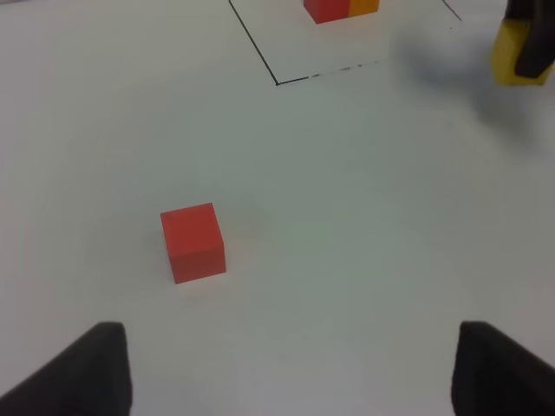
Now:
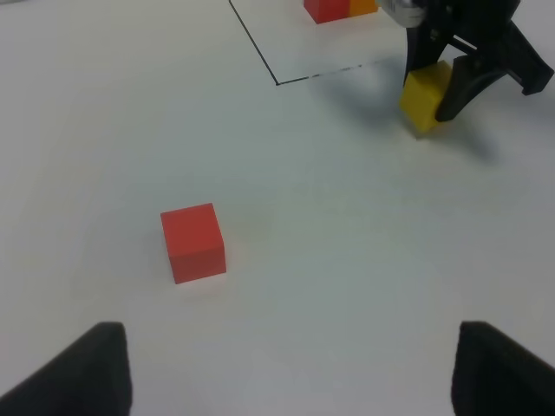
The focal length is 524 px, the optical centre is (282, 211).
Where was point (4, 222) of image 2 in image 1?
[4, 222]
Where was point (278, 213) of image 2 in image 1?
[279, 213]
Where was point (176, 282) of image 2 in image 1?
[176, 282]
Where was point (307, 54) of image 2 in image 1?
[307, 53]
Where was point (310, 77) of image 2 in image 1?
[310, 77]
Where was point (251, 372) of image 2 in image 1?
[252, 372]
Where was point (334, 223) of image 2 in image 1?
[335, 222]
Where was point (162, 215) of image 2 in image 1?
[162, 215]
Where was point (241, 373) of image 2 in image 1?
[242, 373]
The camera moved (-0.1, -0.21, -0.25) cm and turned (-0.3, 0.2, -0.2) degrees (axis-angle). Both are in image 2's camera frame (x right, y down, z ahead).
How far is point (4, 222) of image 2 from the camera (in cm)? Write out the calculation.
In image 1: (4, 222)
Lens distortion: small
Corrected for the turn = (4, 222) rotated by (0.3, -0.2, 0.2) degrees = (2, 218)
Parallax in y = 218 - 222 = -4 px, too small to triangulate
Depth ~ 43.3 cm
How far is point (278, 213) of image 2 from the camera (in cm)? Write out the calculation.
In image 1: (279, 213)
Lens distortion: small
Corrected for the turn = (279, 213) rotated by (0.3, -0.2, 0.2) degrees = (277, 210)
Parallax in y = 210 - 213 = -3 px, too small to triangulate
Depth ~ 44.7 cm
